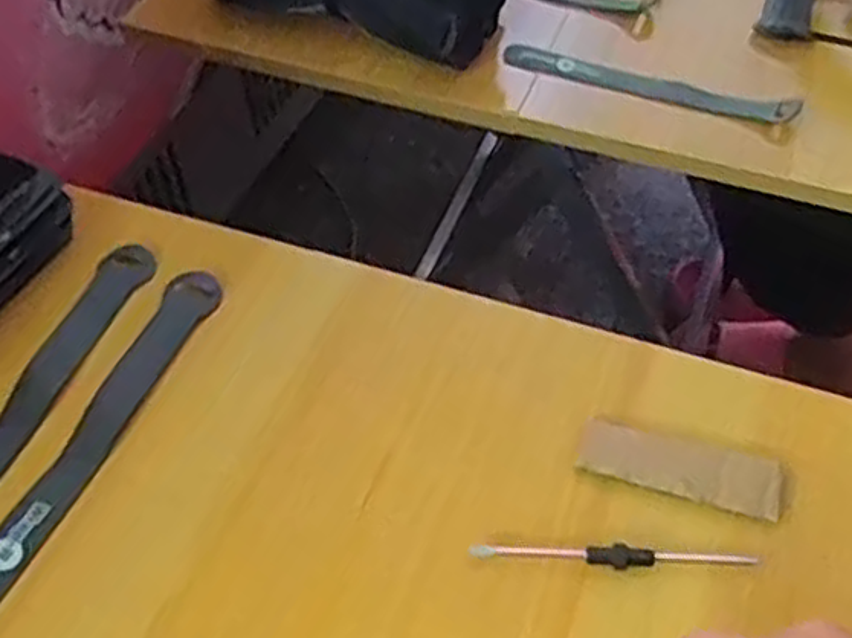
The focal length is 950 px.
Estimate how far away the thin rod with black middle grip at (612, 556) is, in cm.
37.8
